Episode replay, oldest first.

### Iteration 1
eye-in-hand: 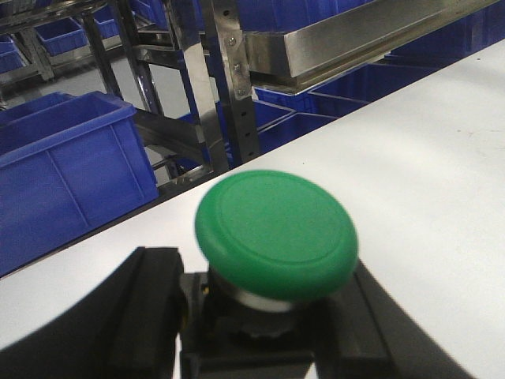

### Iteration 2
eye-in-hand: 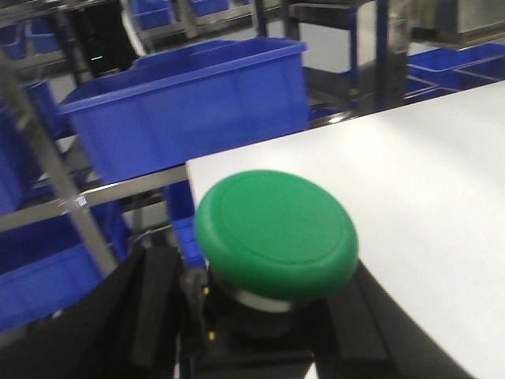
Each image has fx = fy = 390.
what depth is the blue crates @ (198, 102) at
72.2 cm

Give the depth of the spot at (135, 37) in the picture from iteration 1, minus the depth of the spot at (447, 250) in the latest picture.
75.7 cm

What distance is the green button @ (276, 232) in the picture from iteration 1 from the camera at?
8.7 cm

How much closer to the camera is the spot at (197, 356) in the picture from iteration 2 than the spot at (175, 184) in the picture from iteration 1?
64.2 cm

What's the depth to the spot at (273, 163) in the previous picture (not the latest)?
63.7 cm

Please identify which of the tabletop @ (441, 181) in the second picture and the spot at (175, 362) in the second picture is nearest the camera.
the spot at (175, 362) in the second picture

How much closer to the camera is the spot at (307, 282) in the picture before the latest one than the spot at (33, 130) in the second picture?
58.7 cm

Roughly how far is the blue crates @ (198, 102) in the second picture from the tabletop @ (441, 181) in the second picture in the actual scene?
42.4 cm

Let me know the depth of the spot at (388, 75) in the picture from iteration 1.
158.9 cm

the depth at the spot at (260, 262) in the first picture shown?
8.0 cm

